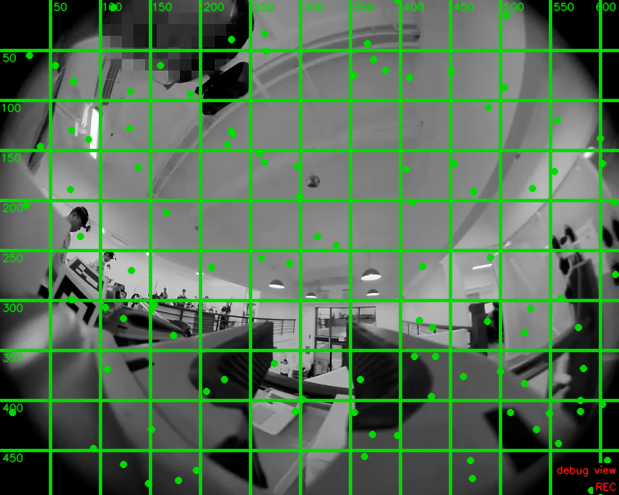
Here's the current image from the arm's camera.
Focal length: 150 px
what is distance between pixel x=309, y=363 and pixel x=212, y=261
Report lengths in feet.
23.6

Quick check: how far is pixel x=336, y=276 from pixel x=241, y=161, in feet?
18.9

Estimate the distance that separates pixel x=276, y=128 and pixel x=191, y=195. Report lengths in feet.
9.4

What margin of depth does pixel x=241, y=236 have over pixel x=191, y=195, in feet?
5.3

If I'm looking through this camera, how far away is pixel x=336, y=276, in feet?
21.8

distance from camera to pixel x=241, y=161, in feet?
7.7

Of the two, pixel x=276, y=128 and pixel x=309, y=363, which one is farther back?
pixel x=309, y=363

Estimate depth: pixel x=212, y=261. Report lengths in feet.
14.2

